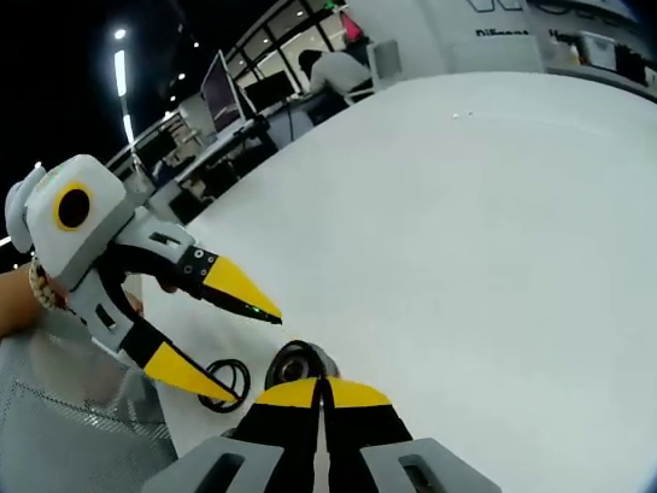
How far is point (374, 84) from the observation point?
1.450 meters

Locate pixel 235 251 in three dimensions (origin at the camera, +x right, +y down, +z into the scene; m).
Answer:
(-0.119, 0.006, 0.313)

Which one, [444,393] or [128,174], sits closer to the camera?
[444,393]

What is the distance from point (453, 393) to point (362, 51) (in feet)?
7.264

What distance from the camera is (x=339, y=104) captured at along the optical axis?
179.0 cm

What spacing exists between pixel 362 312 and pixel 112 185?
18.9 centimetres

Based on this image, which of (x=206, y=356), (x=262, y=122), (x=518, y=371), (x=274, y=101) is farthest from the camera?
(x=274, y=101)

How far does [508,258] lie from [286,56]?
13.389ft

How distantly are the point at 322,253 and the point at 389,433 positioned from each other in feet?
0.602

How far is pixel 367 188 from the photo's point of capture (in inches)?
11.49

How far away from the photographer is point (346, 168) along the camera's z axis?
360mm

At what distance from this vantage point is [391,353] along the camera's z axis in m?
0.139

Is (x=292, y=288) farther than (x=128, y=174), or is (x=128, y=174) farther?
(x=128, y=174)

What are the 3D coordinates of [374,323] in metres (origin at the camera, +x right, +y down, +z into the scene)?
(0.030, 0.050, 0.160)

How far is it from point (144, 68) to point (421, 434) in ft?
13.323

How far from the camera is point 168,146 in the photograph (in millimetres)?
2564

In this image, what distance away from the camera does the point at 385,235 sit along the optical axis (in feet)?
0.717

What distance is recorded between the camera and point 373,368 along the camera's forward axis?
137 mm

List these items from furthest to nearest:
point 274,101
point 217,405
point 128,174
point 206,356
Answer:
point 128,174, point 274,101, point 206,356, point 217,405

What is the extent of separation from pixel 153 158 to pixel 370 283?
334.8 cm

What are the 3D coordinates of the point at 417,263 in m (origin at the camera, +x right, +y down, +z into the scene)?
(0.066, 0.012, 0.181)

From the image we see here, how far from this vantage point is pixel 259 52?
3082 millimetres
